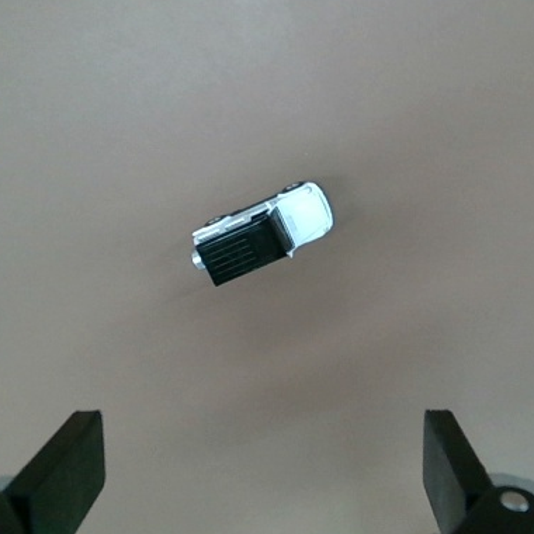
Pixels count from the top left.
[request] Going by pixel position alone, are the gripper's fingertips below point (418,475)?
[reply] no
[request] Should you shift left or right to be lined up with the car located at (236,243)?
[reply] left
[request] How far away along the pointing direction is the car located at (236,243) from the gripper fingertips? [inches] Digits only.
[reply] 12.1
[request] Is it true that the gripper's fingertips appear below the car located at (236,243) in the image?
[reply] yes
